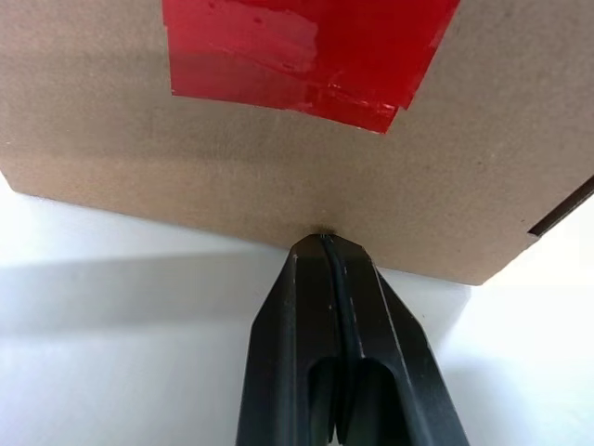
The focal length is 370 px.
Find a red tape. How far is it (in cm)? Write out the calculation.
Location: (305, 51)
Edge pixels: (170, 66), (428, 66)
Size in pixels = 428 − 170 = 258 px
Actual size ≈ 4.4 cm
Depth = focal length × actual size ÷ size in pixels = 370 × 4.4 ÷ 258 = 6.3 cm
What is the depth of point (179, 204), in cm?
9.5
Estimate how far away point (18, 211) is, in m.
0.105
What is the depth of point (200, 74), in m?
0.065
